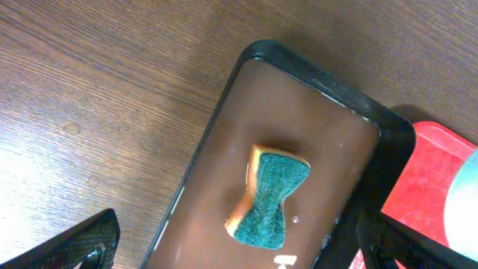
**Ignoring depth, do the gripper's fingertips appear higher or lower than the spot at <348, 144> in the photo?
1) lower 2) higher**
1

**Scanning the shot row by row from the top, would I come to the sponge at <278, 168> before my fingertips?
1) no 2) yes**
2

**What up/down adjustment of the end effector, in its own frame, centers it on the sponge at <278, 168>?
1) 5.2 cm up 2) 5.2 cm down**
2

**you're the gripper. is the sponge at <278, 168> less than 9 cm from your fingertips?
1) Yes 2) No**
2

